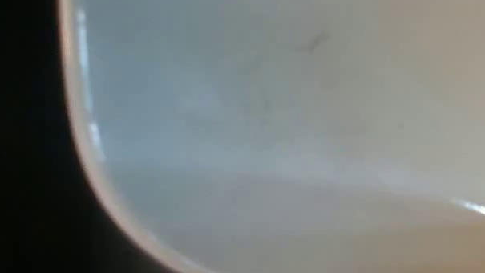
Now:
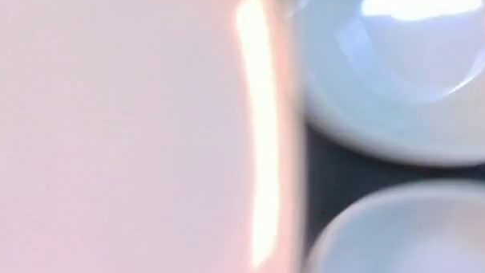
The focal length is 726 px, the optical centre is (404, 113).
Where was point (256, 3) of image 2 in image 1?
out of view
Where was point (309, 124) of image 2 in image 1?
out of view
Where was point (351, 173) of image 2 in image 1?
out of view
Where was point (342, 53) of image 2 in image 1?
out of view
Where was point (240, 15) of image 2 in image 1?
out of view
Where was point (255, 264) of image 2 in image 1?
out of view
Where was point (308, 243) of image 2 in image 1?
out of view
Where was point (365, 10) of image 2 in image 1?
out of view
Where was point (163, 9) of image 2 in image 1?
out of view
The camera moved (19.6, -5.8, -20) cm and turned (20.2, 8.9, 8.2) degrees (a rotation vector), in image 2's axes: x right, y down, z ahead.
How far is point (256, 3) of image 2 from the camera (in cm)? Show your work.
In image 1: out of view, so can't triangulate
Depth ≈ 31.5 cm
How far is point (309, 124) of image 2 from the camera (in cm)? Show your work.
In image 1: out of view, so can't triangulate
Depth ≈ 32.0 cm
